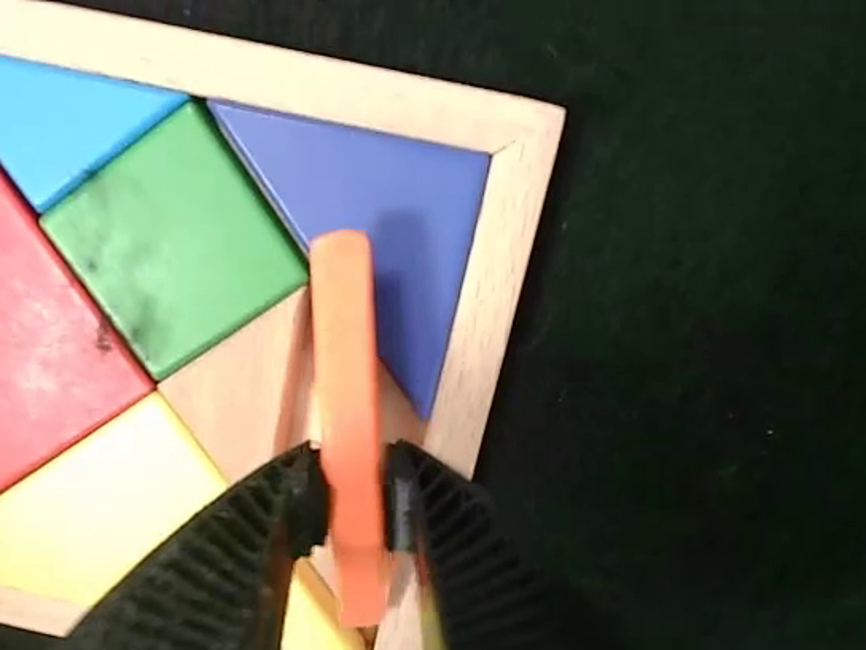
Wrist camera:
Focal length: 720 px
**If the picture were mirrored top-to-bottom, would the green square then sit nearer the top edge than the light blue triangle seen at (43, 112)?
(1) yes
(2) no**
(1)

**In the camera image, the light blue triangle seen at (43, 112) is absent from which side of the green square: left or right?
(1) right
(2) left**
(1)

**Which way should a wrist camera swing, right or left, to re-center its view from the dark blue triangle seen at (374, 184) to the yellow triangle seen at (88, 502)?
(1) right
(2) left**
(2)

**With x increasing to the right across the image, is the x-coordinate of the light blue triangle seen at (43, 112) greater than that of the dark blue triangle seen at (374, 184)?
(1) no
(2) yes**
(1)

